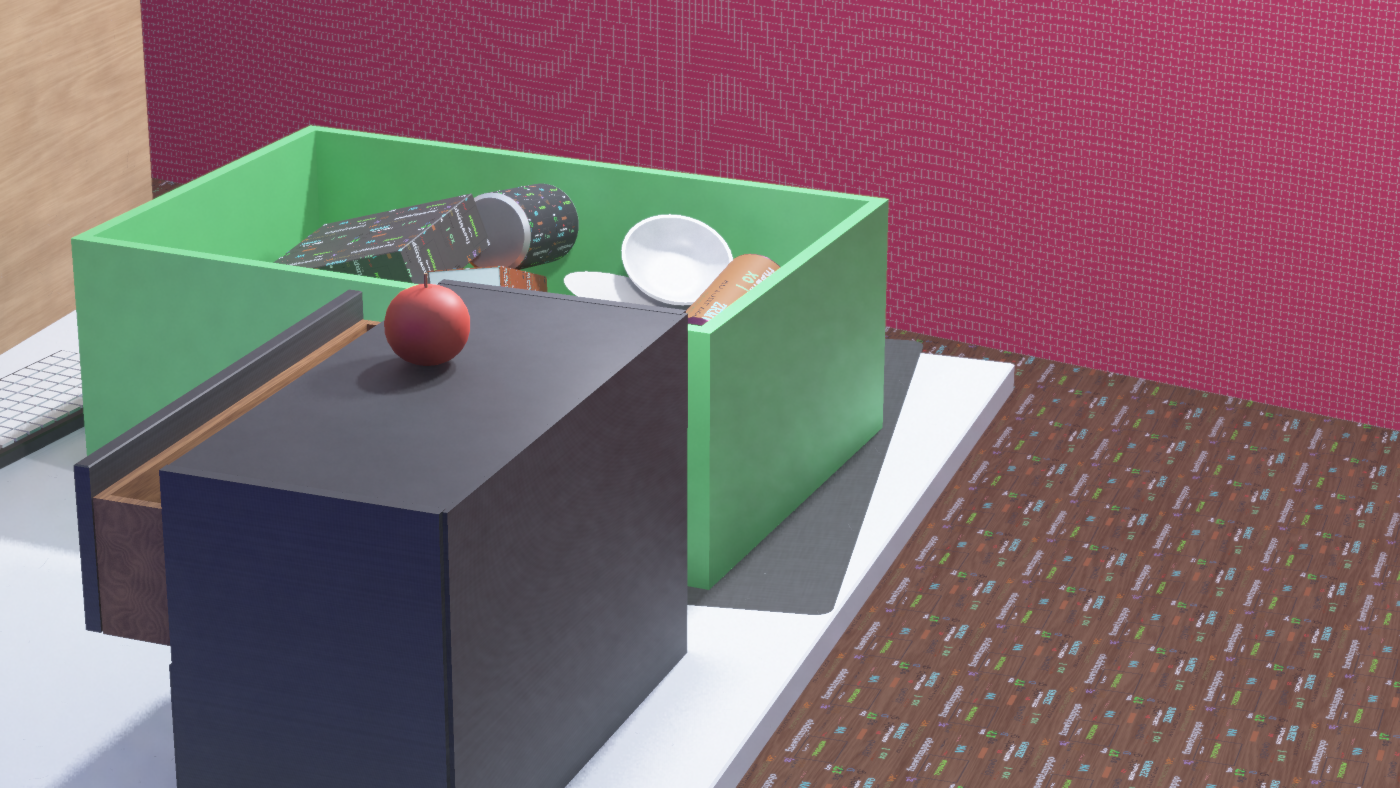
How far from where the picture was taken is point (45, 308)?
3.018 meters

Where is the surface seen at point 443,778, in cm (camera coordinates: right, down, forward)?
(-16.5, 24.7, 192.2)

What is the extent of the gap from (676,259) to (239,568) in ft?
2.814

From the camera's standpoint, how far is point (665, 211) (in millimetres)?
2773

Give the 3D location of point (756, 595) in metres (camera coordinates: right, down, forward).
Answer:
(0.046, 0.163, 2.415)

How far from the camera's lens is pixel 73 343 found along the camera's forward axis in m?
2.979

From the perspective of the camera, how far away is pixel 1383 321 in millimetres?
5004

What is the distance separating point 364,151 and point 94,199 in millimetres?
363

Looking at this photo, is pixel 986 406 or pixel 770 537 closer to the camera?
pixel 770 537

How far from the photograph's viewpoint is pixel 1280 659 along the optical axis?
4212 millimetres

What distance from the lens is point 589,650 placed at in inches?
83.42

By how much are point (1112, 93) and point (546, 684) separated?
3281 mm

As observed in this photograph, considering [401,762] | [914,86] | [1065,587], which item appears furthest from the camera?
[914,86]

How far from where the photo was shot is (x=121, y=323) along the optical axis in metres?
2.581

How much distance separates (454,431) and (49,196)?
114.3 centimetres

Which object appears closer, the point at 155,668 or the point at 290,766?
the point at 290,766

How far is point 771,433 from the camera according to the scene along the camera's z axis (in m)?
2.504
